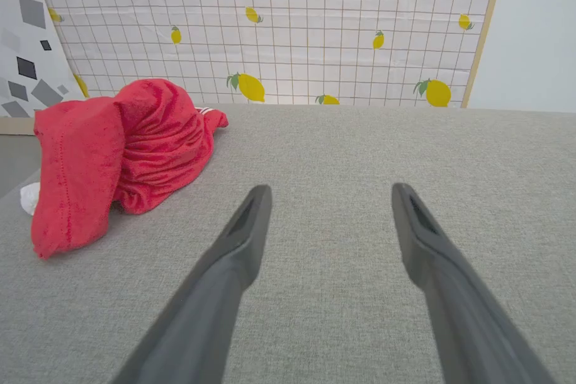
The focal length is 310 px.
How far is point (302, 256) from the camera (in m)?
0.227
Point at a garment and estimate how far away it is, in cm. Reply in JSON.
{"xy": [128, 141], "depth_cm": 25.2}
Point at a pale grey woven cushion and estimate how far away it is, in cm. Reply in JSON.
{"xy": [573, 199], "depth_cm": 27.6}
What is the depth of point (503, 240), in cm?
23.8
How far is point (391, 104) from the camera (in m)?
0.983
